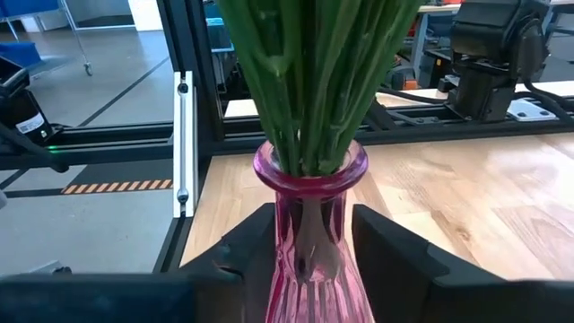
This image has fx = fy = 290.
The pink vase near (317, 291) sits 2.8 centimetres from the gripper's fingertips.
